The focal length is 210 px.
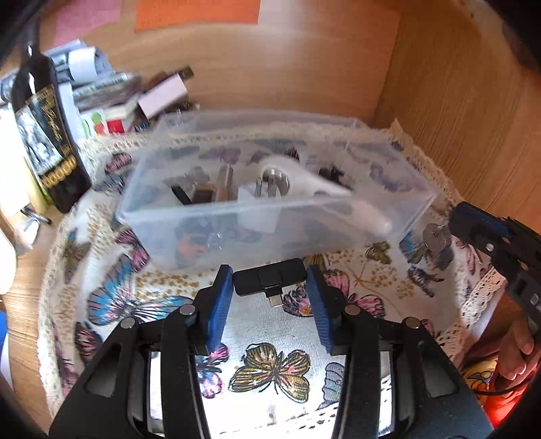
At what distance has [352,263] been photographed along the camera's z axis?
180mm

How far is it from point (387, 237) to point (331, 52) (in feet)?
1.18

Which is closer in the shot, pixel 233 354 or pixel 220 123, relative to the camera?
pixel 233 354

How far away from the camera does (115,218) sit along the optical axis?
0.17 m

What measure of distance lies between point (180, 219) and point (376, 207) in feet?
0.44

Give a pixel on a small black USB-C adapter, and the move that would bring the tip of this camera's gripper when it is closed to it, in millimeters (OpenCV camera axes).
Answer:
(267,279), offset (-1, 0, -16)

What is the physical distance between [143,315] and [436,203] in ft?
1.39

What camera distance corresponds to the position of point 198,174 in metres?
0.24

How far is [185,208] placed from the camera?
0.10m

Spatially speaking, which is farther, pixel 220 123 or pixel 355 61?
pixel 355 61

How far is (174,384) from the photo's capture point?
0.04m

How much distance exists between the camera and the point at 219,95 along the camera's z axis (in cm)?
31.9

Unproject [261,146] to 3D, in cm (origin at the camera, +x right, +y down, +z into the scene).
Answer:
(-1.4, -10.7, 29.8)

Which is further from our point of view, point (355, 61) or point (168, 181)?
point (355, 61)

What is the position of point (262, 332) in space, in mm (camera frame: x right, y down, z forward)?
(-5, 80, 131)

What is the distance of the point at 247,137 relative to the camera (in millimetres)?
308

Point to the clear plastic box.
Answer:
(273, 232)

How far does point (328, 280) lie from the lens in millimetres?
164

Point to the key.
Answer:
(436, 238)

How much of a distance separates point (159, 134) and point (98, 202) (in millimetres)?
111
